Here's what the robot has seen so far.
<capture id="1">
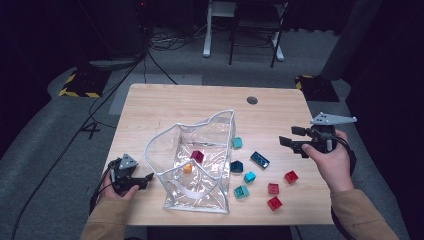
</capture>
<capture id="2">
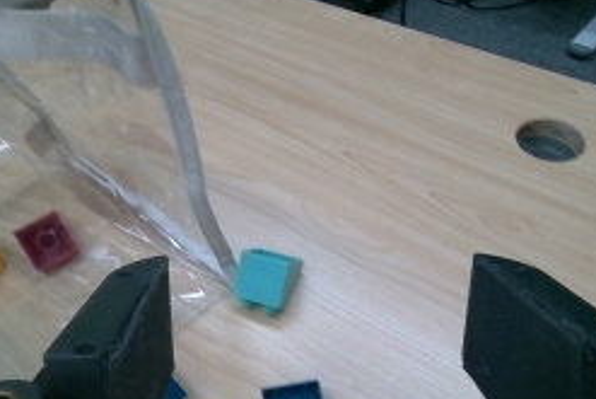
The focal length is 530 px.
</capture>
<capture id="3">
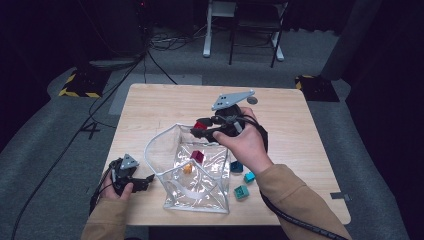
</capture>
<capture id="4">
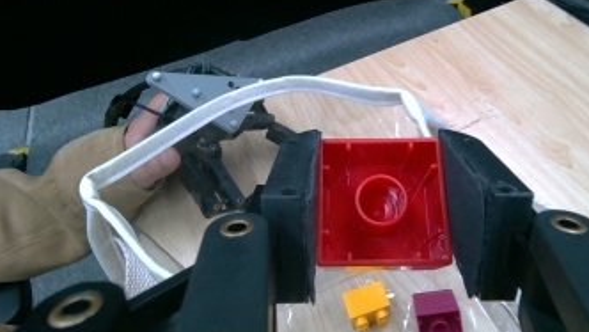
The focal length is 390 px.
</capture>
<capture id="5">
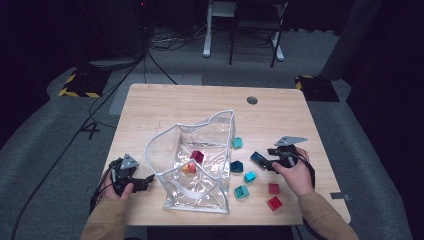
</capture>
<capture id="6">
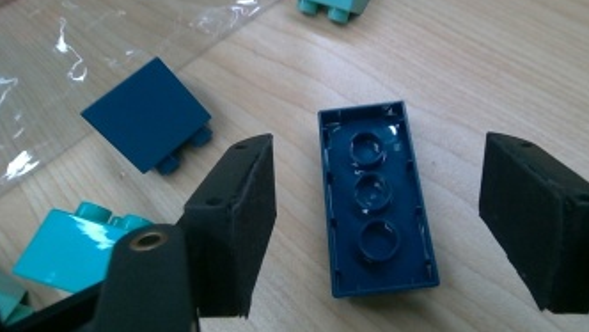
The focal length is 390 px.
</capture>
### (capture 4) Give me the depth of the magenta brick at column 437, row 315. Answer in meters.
About 0.276 m

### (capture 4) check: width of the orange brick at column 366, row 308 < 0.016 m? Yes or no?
No

